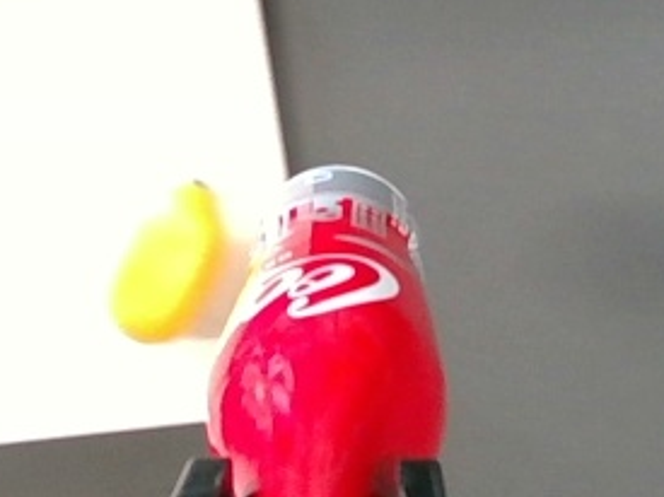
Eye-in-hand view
- length estimate for the yellow fruit located at (165, 276): 8 centimetres
- nearest pick (the bottle located at (327, 382), the yellow fruit located at (165, 276)): the bottle
